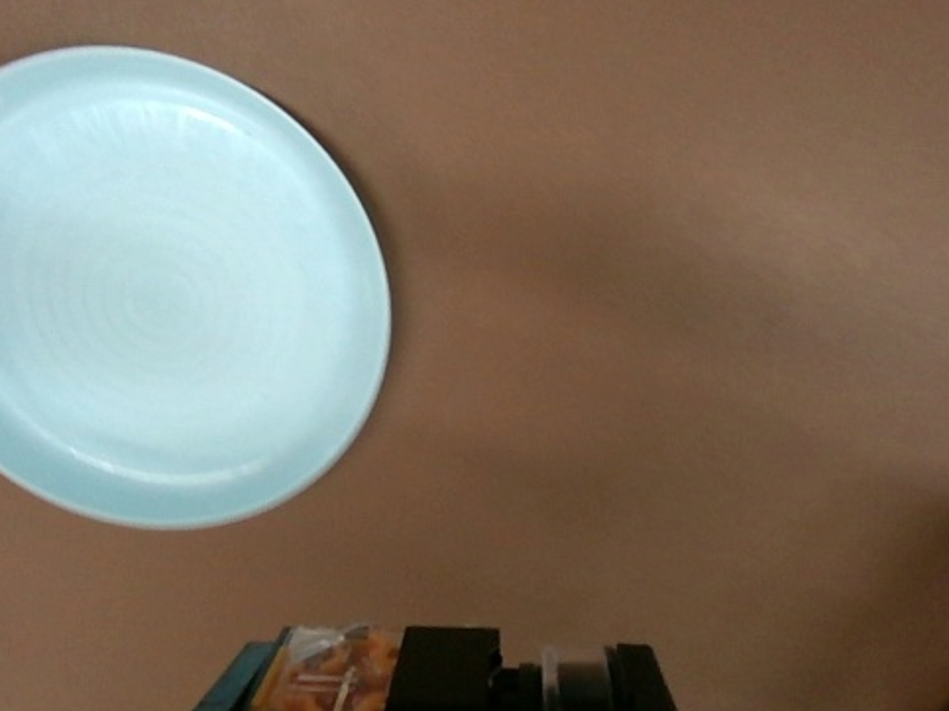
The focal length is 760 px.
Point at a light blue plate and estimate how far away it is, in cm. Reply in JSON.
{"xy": [136, 277], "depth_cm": 29.9}
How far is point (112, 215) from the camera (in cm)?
29.1
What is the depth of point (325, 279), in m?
0.304
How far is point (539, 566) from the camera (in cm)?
36.9
